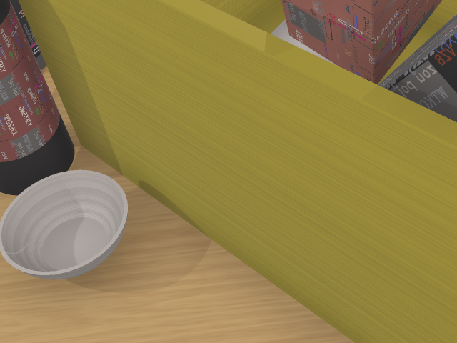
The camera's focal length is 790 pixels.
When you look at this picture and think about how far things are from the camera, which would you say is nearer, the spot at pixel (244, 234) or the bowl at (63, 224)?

spot at pixel (244, 234)

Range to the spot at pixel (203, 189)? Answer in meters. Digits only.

0.533

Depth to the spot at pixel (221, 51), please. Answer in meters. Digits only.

0.399

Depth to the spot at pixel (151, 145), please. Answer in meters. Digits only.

0.552

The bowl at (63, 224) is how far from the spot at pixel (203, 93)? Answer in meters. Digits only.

0.220

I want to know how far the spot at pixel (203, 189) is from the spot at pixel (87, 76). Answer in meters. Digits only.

0.118

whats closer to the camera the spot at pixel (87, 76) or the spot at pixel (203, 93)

spot at pixel (203, 93)

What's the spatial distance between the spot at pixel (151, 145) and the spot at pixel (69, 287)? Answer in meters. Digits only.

0.121

